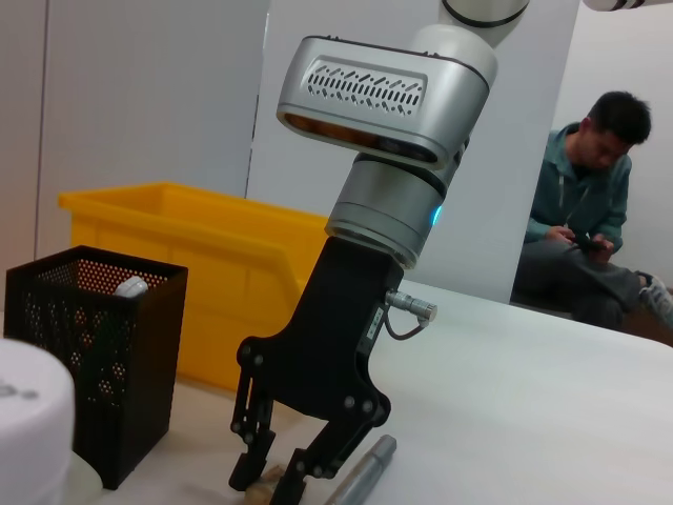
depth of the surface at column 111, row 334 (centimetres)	32.8
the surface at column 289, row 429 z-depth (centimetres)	44.2
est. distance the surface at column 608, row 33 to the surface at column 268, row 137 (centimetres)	214.4
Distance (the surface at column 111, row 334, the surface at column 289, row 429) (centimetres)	16.2
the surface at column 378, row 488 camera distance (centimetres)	39.0
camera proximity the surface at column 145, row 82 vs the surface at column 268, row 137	surface at column 145, row 82
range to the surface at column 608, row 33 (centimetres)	257.2
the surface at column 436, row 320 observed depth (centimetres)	72.8
